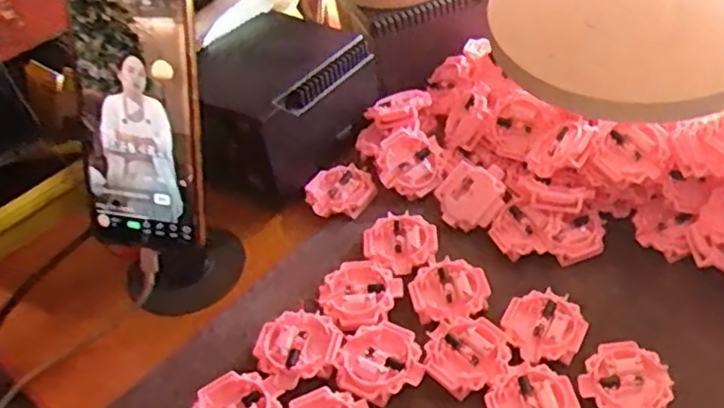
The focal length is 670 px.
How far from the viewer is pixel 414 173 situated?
1.719 ft

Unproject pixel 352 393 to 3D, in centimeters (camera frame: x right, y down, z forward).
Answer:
(-0.5, 11.4, 40.2)

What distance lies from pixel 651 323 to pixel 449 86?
270mm

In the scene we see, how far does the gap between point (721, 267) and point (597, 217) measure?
0.305 ft

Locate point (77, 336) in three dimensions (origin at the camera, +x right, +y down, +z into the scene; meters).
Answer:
(-0.188, 0.090, 0.478)

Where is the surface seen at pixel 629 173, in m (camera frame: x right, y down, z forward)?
(0.186, -0.022, 0.445)

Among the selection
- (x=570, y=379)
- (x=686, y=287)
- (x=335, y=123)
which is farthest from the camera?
(x=335, y=123)

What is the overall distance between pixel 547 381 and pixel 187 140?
10.33 inches

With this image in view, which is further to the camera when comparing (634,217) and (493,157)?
(493,157)

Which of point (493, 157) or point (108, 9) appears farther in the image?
point (493, 157)

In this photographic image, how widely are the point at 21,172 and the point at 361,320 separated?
329 mm

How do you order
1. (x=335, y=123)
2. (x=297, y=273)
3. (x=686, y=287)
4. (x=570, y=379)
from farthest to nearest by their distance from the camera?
(x=335, y=123) → (x=297, y=273) → (x=686, y=287) → (x=570, y=379)

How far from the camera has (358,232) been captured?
0.508 meters

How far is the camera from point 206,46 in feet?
1.841

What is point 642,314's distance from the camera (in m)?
0.416

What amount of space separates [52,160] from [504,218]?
0.380m

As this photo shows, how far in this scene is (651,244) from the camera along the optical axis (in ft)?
1.511

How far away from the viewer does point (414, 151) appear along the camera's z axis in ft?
1.731

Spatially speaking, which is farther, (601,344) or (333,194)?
(333,194)

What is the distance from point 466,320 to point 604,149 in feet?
0.515

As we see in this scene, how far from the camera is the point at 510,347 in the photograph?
41.0cm

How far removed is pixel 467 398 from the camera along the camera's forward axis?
0.394m

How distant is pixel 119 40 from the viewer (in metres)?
0.429
